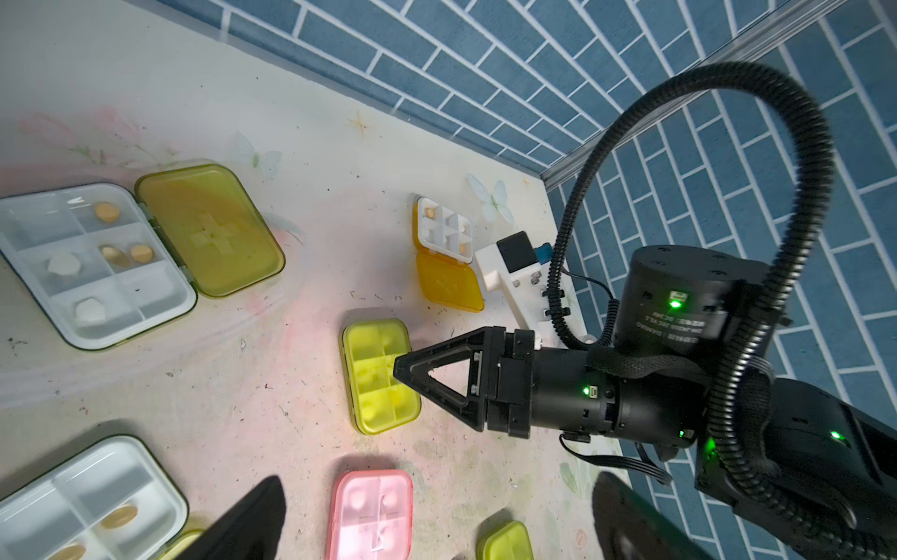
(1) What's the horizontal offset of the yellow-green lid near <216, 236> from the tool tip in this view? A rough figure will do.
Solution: left 18 cm
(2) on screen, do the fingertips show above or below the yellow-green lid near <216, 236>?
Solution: below
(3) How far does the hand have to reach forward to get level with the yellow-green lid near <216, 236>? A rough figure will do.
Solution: about 19 cm
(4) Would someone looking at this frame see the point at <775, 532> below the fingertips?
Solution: yes
